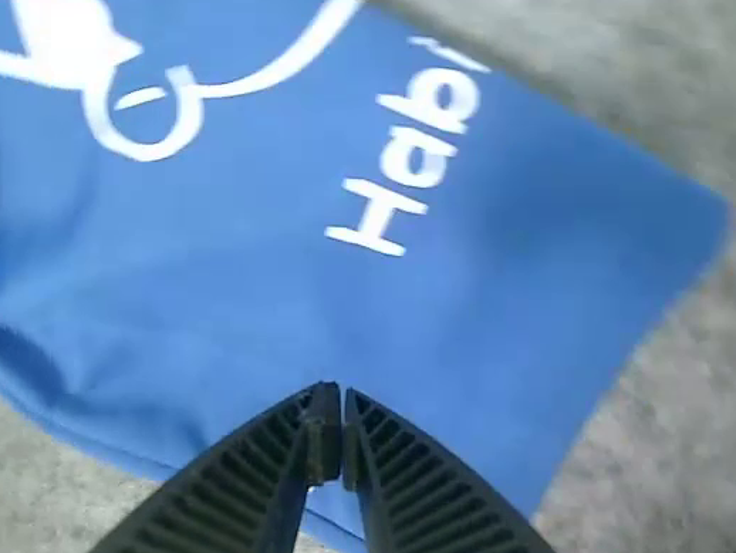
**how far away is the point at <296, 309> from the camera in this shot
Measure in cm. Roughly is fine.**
about 19 cm

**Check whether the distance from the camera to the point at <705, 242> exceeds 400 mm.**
no

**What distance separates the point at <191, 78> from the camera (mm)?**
about 173 mm

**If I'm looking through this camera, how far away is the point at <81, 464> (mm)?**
about 218 mm

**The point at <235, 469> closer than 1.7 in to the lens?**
no

